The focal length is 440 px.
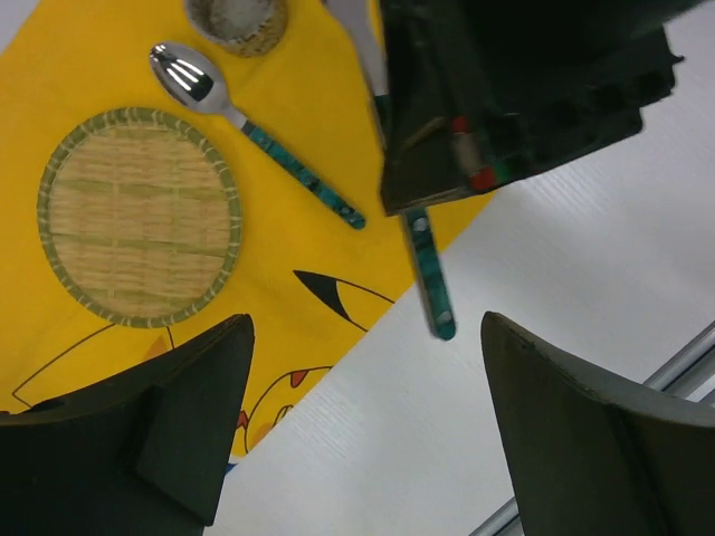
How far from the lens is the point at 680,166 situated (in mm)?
319

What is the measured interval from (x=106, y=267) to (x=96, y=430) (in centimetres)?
35.4

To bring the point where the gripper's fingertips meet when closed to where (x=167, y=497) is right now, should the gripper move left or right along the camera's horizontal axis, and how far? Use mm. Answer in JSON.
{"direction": "left", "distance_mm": 40}

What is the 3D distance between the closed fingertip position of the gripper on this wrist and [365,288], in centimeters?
20.7

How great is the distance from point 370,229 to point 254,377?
0.533ft

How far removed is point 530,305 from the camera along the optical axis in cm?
34.4

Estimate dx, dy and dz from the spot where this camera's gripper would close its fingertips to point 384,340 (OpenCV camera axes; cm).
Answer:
(1.7, 4.0, 21.1)

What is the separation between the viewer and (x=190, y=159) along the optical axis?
0.347 metres

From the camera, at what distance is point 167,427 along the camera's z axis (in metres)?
0.087

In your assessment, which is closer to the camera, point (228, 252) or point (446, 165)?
point (446, 165)

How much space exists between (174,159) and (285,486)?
0.974 feet

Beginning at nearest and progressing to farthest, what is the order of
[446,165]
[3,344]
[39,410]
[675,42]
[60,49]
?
[39,410], [446,165], [675,42], [60,49], [3,344]

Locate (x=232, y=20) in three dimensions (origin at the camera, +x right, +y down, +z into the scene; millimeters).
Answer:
(-102, -193, 337)

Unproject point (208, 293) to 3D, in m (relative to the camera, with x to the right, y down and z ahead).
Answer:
(-0.124, 0.020, 0.350)

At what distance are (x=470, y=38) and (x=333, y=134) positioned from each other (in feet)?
0.832

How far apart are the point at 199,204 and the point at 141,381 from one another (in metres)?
0.288

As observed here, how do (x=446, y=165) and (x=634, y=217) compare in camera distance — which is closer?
(x=446, y=165)

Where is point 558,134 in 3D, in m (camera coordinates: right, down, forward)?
(0.051, -0.035, 0.113)

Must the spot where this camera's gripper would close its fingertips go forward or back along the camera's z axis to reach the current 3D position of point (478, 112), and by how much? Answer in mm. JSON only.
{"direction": "back", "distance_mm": 43}

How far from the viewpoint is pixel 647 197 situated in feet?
1.064

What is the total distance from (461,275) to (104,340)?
1.043 ft

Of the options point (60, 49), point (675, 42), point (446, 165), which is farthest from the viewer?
point (60, 49)

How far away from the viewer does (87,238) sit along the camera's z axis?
1.210ft

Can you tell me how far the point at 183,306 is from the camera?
358 mm

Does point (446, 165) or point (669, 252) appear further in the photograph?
point (669, 252)

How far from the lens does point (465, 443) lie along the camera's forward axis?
364 millimetres

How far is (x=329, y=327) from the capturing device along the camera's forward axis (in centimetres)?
36.3
